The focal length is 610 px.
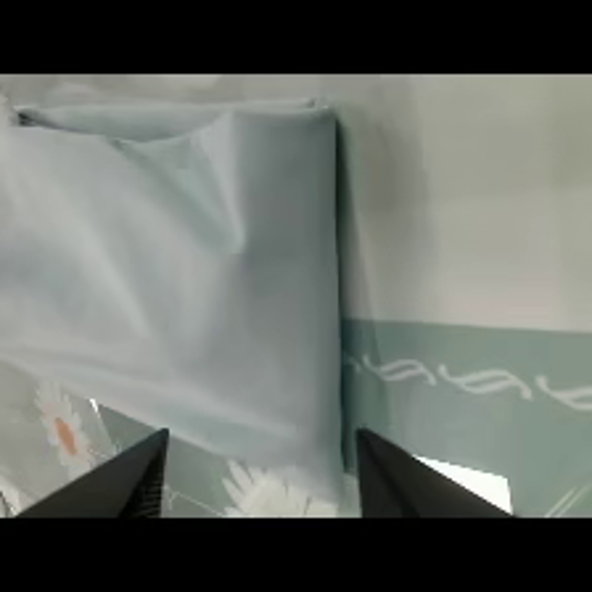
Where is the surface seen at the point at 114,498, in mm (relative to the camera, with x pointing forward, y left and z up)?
(142, 33, -39)

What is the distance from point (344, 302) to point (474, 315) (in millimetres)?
56

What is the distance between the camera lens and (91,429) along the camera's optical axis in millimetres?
511

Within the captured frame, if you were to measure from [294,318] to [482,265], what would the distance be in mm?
75

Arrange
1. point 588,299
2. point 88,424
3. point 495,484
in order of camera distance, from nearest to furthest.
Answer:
1. point 588,299
2. point 495,484
3. point 88,424

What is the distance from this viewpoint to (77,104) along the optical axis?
34.7cm

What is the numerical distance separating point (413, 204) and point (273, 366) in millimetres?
85

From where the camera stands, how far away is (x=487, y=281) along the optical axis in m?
0.186

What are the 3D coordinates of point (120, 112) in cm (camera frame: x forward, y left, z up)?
(30.6, 6.9, 11.0)

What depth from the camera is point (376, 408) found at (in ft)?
0.788

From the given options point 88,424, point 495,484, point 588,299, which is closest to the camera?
point 588,299

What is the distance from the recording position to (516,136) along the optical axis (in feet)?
0.550

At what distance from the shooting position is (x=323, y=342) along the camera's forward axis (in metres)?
0.238

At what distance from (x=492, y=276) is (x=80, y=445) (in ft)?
1.459

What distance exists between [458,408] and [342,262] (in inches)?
2.68

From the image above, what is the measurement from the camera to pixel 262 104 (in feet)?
0.777

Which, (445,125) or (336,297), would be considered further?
(336,297)

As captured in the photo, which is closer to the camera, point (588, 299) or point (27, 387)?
point (588, 299)

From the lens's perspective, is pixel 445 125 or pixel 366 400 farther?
pixel 366 400

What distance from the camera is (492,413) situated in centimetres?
19.9

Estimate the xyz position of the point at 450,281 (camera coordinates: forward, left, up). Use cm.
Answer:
(19.6, -6.3, 1.6)

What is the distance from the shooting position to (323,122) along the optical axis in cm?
21.1
